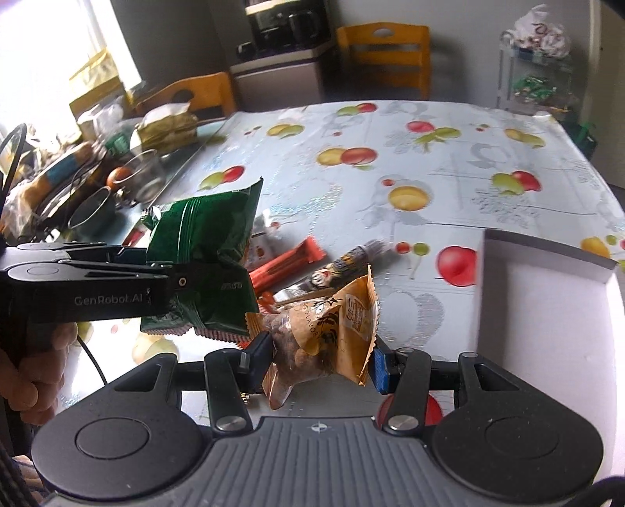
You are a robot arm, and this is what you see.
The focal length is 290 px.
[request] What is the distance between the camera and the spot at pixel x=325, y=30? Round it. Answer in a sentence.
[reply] From the lens, the spot at pixel x=325, y=30 is about 101 centimeters away.
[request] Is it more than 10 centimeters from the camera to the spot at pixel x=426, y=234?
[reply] Yes
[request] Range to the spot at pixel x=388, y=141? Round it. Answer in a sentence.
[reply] The camera is separated from the spot at pixel x=388, y=141 by 47 centimeters.
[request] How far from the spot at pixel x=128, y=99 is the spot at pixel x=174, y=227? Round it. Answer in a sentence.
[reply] The segment joining the spot at pixel x=174, y=227 and the spot at pixel x=128, y=99 has a length of 93 centimeters.
